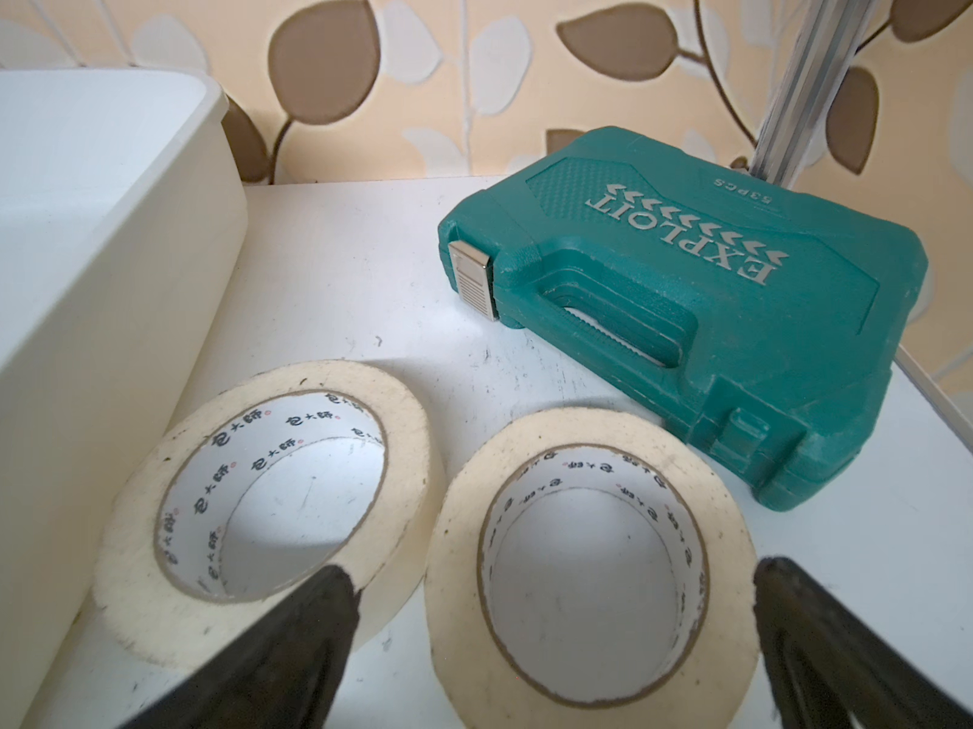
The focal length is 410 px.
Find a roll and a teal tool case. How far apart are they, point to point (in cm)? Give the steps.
Roll: pixel (589, 570), depth: about 17.4 cm
Teal tool case: pixel (751, 290), depth: about 21.1 cm
Difference in the image plane: about 14.6 cm
Depth difference = 21.1 - 17.4 = 3.7 cm
Straight-line distance = sqrt(difference in the image plane^2 + depth difference^2) = sqrt(14.6^2 + 3.7^2) = 15.1 cm
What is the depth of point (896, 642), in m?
0.16
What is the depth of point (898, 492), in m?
0.20
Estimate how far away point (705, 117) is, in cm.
40.0
